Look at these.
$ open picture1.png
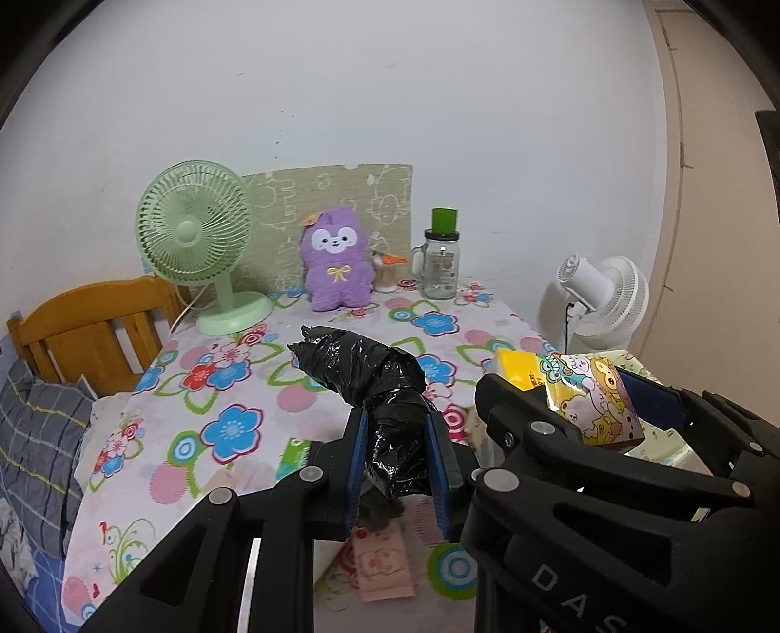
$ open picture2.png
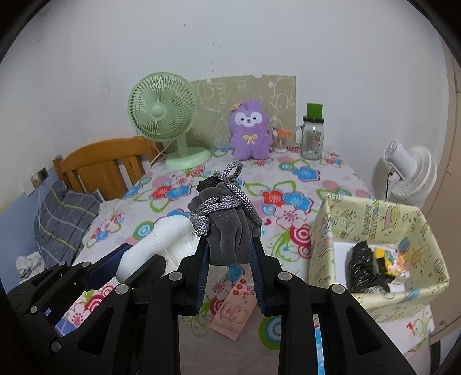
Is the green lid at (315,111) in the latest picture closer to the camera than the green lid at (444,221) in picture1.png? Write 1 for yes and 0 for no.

1

